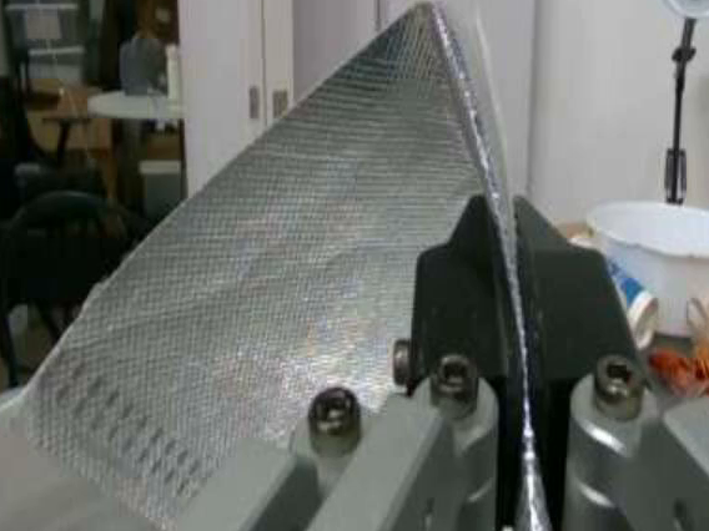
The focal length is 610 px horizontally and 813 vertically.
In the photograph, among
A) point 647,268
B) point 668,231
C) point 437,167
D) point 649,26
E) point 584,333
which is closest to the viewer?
point 584,333

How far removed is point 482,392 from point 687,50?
3.180 feet

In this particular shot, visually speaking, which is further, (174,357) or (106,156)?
(106,156)

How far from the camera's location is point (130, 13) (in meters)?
3.55

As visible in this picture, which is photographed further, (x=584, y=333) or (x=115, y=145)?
(x=115, y=145)

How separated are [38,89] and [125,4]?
0.72 meters

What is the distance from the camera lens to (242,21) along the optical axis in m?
1.12

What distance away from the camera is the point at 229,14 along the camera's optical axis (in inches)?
44.90

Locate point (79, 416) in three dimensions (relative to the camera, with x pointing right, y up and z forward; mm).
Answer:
(-78, -32, 192)

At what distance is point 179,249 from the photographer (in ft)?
0.61

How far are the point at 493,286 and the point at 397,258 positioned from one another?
64 millimetres

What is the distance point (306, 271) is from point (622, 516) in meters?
0.11

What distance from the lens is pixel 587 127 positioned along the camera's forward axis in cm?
131.1

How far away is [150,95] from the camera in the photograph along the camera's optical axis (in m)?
2.37

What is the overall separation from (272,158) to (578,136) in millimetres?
1302

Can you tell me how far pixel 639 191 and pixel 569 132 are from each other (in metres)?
0.24

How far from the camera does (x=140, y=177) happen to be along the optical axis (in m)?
3.17

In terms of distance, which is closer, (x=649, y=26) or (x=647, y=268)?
(x=647, y=268)

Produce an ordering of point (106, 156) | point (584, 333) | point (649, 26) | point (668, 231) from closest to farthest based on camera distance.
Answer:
point (584, 333), point (668, 231), point (649, 26), point (106, 156)

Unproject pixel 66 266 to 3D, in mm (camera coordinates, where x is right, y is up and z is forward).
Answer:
(-788, 3, 1837)

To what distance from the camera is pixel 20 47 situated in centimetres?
307.5

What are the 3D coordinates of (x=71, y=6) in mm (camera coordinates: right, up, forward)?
(-1357, 951, 3131)

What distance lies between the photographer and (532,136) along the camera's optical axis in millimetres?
1511
